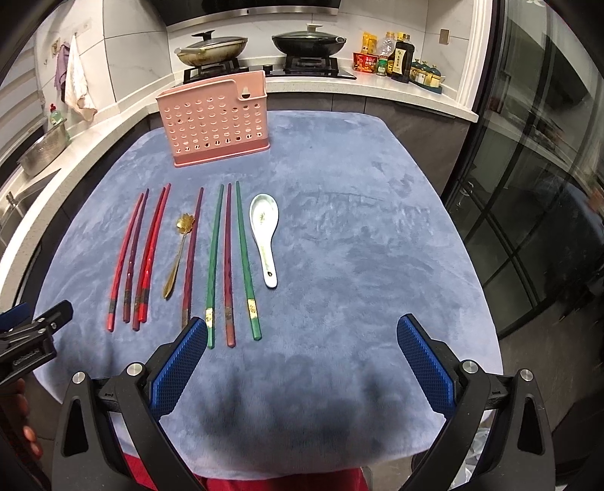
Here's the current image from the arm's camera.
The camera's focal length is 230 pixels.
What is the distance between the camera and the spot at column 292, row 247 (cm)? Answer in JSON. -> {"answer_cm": 27}
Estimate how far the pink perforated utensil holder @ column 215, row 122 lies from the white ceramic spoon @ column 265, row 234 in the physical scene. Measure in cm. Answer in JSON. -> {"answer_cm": 23}
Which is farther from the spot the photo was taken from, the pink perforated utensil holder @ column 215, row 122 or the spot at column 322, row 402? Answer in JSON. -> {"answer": "pink perforated utensil holder @ column 215, row 122"}
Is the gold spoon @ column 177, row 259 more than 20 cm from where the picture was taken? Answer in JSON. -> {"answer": true}
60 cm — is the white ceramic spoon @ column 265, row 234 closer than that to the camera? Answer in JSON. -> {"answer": true}
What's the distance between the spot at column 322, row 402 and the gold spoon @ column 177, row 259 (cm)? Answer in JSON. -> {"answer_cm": 22}
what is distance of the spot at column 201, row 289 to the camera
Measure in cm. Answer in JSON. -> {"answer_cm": 23}
